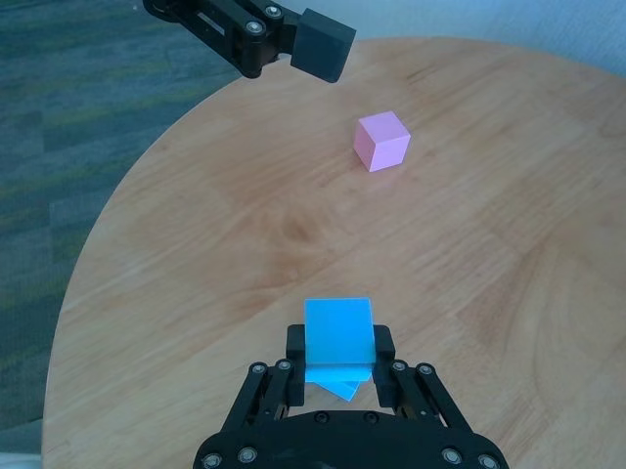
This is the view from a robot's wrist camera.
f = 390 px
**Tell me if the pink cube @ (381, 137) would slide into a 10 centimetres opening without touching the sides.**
Yep.

